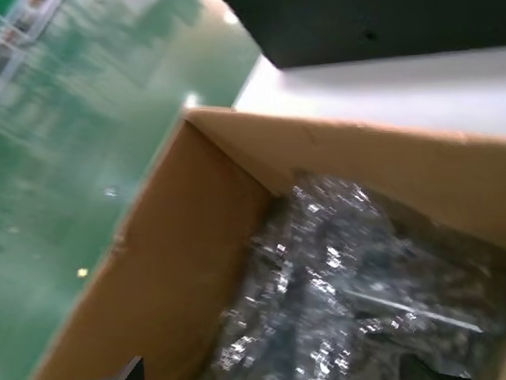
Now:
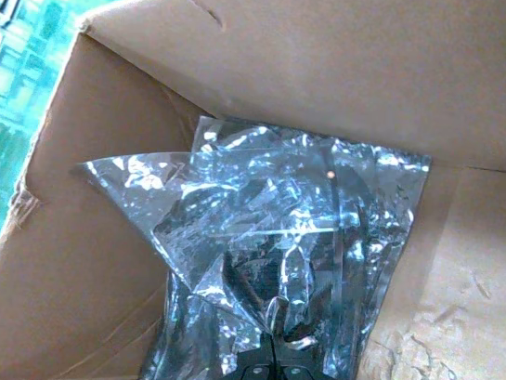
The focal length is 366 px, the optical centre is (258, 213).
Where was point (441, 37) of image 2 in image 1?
[482, 192]
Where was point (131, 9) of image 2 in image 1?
[241, 118]
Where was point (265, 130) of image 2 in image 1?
[314, 208]
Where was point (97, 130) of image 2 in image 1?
[180, 194]
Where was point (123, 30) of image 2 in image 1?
[224, 125]
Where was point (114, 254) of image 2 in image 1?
[172, 297]
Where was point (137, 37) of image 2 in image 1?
[233, 132]
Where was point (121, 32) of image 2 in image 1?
[220, 126]
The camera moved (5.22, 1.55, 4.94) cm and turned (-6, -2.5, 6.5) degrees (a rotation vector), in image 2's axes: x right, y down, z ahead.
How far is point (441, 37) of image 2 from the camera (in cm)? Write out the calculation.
Match in image 1: (482, 192)
Lens distortion: small
With the camera's turn undone = (482, 192) rotated by (6, 2.5, -6.5) degrees = (502, 125)
Shift in y = 125 - 37 = 88 px
Pixels from centre = 125 - 213 = -88 px
Depth = (focal length · move down - pixels from centre · move ahead) / shift = (366 · 1.55 - (-88) · 4.94) / 88 = (567.3 - (-434.72)) / 88 = 1002.02 / 88 = 11.4 cm
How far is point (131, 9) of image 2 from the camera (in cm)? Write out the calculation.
Match in image 1: (241, 118)
Lens distortion: small
With the camera's turn undone = (241, 118) rotated by (6, 2.5, -6.5) degrees = (243, 78)
Shift in x = 243 - 131 = 112 px
Pixels from centre = 243 - 258 = -15 px
Depth = (focal length · move right - pixels from centre · move ahead) / shift = (366 · 5.22 - (-15) · 4.94) / 112 = (1910.52 - (-74.1)) / 112 = 1984.62 / 112 = 17.7 cm
